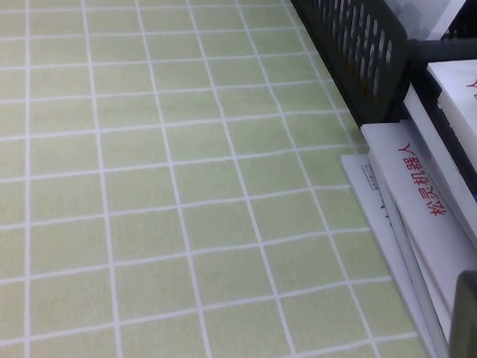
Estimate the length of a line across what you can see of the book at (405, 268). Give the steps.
Physical size ≈ 1.9 cm
Endpoints: (392, 275), (417, 263)
Apparent size = √((417 - 392)² + (275 - 263)²) = 28 px
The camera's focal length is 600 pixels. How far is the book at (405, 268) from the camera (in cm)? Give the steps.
Depth = focal length · physical size / apparent size = 600 · 1.9 / 28 = 40.7 cm
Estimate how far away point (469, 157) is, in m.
0.391
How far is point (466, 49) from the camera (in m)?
0.432
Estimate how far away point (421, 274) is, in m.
0.385
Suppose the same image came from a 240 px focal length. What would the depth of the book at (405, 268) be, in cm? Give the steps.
Depth = focal length · physical size / apparent size = 240 · 1.9 / 28 = 16.3 cm
